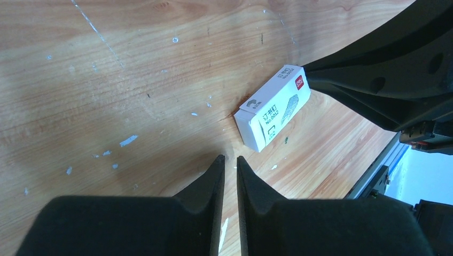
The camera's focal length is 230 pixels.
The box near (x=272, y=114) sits 15 centimetres from the camera.
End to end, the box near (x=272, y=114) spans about 7 centimetres.
